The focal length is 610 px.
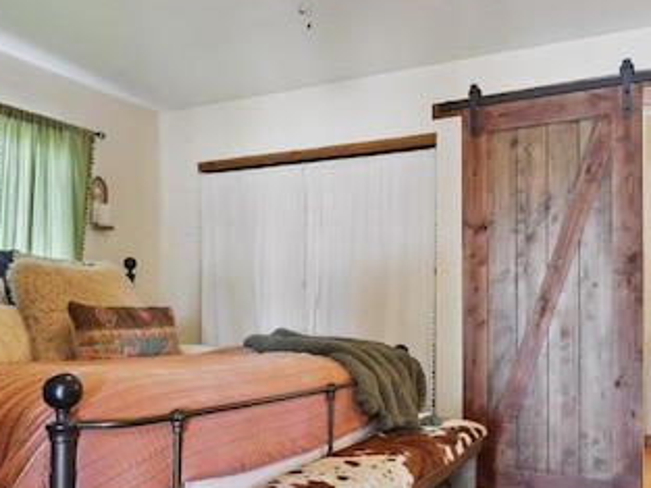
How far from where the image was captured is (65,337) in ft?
8.61

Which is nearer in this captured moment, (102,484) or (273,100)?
(102,484)

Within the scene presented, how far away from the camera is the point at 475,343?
339cm

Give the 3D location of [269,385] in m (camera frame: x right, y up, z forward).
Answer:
(-0.18, -0.46, 1.93)

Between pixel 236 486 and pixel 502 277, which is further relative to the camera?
pixel 502 277

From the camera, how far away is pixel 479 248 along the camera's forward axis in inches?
136

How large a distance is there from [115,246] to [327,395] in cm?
260

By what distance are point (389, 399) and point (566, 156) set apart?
5.66 ft

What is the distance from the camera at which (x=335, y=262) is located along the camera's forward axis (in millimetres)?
3974

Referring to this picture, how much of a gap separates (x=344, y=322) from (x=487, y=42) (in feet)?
5.96

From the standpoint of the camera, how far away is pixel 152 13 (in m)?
3.22

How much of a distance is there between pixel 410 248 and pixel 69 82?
2.40 m

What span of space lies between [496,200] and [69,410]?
2736 millimetres

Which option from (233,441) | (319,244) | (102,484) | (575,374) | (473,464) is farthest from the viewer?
(319,244)

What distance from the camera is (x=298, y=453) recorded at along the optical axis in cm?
201

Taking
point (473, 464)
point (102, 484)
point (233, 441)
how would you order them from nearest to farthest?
point (102, 484) → point (233, 441) → point (473, 464)

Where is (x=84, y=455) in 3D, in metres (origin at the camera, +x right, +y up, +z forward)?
(-0.54, -0.48, 1.31)

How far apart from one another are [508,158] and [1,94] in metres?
2.88

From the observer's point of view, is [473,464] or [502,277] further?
[502,277]

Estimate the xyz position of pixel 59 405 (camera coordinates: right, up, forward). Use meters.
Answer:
(-0.54, -0.34, 1.22)

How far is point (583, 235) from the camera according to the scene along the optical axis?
3215 millimetres

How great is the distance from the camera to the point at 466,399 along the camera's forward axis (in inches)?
132

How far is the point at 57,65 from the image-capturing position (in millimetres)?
3870
